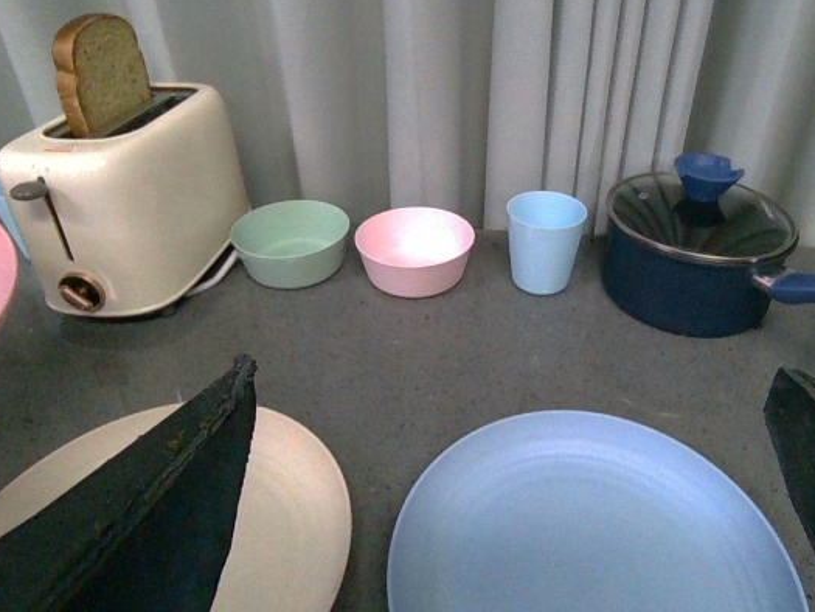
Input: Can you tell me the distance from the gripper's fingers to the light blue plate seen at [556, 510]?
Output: 327 mm.
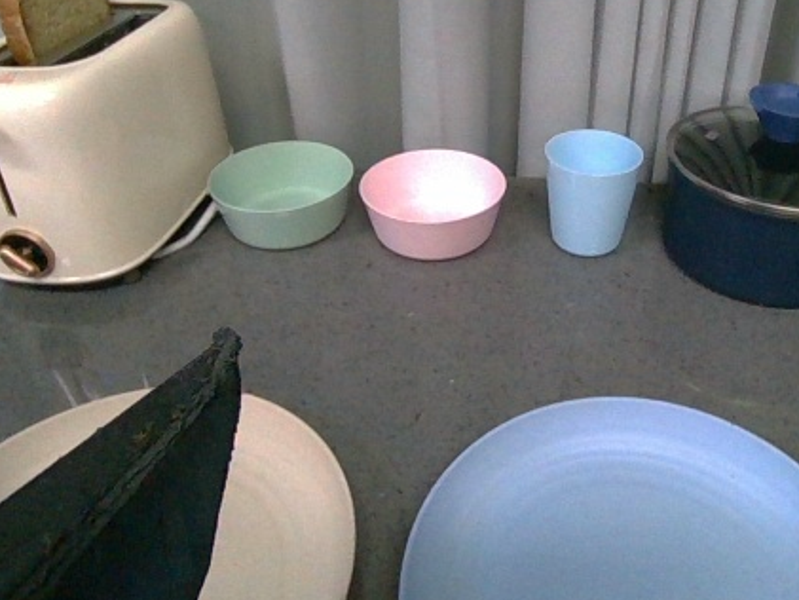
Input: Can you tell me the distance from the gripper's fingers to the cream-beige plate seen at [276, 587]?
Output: 314 mm.
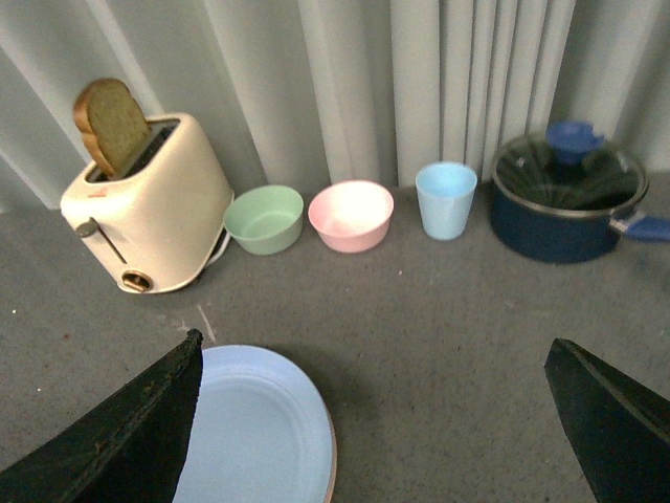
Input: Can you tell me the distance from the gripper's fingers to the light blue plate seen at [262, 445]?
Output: 337 mm.
